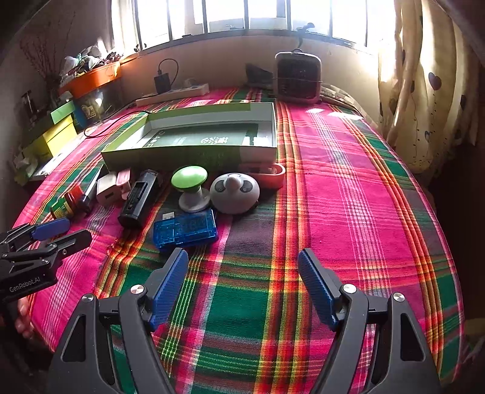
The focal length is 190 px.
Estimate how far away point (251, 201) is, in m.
0.165
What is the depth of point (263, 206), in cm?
17.2
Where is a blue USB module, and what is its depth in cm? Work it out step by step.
Position in the image: (191, 229)
Edge pixels: (181, 215), (187, 246)
Apparent size = sqrt((187 - 181)**2 + (246 - 215)**2) = 32 px
Physical size ~ 2.6 cm
Distance = focal length * physical size / apparent size = 190 * 2.6 / 32 = 15.4 cm
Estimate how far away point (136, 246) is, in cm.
14.6
